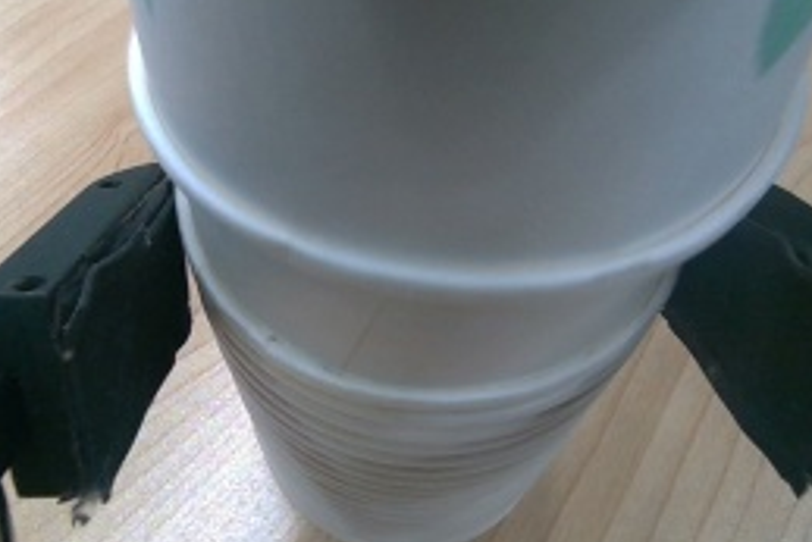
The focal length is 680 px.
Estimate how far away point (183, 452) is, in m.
0.17
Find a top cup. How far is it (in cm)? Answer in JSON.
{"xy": [474, 32], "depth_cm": 4.2}
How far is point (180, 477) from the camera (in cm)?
16.4
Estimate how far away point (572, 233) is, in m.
0.06
